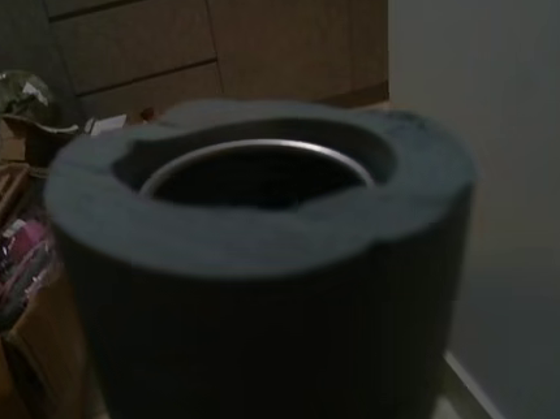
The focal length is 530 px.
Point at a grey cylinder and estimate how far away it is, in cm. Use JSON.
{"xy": [262, 251], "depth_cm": 5.5}
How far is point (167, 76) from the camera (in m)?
1.511
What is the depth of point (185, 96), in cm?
154.8
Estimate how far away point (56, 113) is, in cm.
127.1
